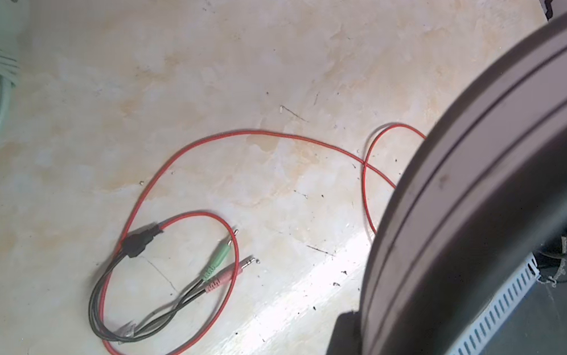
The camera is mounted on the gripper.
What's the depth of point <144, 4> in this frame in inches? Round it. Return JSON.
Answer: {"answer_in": 15}
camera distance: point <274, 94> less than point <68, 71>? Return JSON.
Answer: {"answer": false}
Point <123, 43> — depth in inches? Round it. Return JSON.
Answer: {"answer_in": 15}
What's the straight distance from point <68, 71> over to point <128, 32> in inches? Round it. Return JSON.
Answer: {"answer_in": 2}
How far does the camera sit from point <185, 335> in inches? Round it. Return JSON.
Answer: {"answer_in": 15}
